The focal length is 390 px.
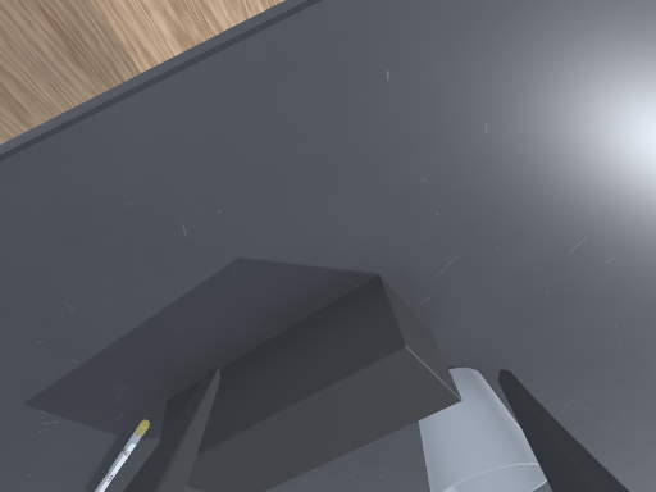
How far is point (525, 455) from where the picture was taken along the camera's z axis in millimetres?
270

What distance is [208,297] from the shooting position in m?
0.239

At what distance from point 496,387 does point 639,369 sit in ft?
0.517

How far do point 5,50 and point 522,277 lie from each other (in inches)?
45.19

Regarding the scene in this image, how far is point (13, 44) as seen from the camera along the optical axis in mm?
866

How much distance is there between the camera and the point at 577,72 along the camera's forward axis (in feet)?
0.602

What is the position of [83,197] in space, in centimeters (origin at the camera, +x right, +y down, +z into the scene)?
(-11.7, -2.3, 18.5)

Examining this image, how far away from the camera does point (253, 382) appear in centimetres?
25.5

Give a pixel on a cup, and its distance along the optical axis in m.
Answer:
[477,443], 0.278 m

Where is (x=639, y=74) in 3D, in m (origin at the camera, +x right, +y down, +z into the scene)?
(0.153, -0.084, 0.189)

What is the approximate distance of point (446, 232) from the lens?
23.5 centimetres

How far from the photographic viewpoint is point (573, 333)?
33.0 cm

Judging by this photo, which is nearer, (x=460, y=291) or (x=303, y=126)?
(x=303, y=126)

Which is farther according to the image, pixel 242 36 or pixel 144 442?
pixel 144 442

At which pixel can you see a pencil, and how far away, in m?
(123, 455), 0.328 m

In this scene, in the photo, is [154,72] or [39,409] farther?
[39,409]

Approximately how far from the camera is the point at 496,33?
0.167 m

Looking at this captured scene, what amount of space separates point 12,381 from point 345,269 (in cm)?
23.5

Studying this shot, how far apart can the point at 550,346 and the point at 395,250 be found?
201mm
